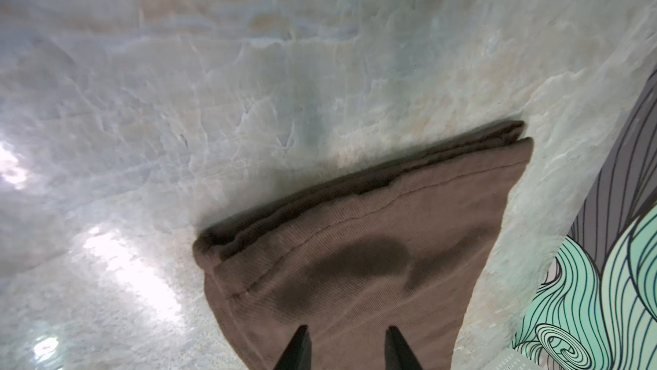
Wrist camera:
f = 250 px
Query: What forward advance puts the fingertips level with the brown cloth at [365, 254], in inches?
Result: 2.3 in.
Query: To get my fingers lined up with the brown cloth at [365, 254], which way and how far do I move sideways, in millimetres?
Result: Right by 13 mm.
